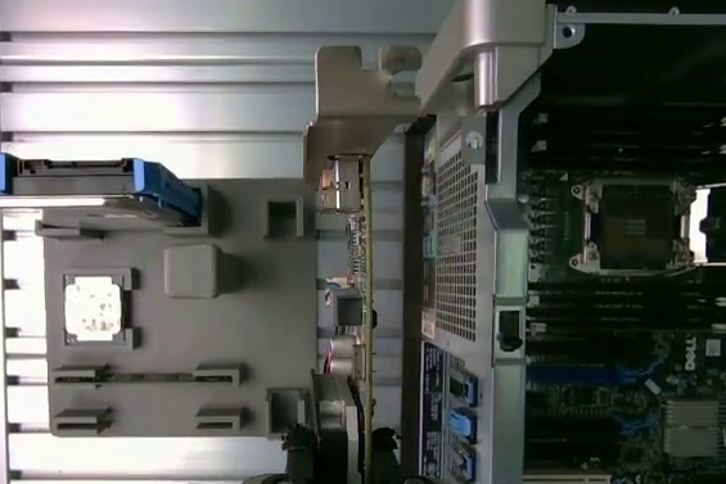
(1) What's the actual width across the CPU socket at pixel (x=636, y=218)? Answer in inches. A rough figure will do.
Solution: 3 inches
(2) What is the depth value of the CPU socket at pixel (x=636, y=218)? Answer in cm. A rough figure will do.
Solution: 39 centimetres
